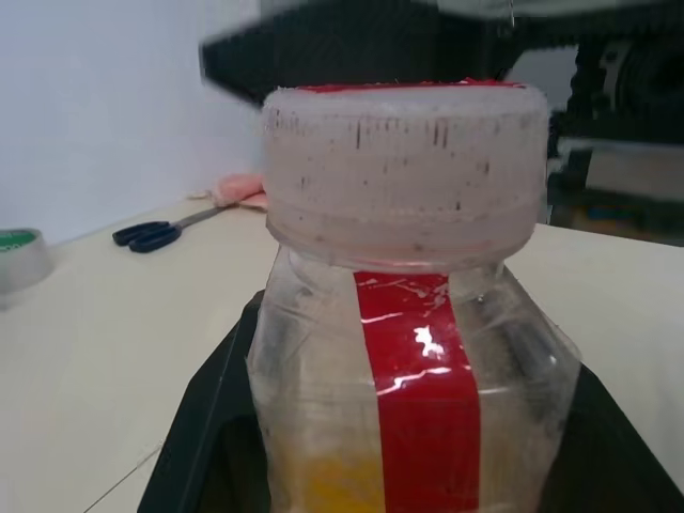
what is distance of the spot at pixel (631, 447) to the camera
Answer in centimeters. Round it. 6 cm.
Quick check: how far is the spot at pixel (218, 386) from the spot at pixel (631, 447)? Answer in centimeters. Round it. 6 cm.
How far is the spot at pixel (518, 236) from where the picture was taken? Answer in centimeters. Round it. 6 cm.
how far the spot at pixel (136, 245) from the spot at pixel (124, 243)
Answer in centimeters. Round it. 3 cm.
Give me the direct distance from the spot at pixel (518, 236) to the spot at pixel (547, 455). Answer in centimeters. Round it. 3 cm.
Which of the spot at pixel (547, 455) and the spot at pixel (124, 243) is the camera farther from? The spot at pixel (124, 243).
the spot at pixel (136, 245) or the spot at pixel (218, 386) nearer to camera The spot at pixel (218, 386).
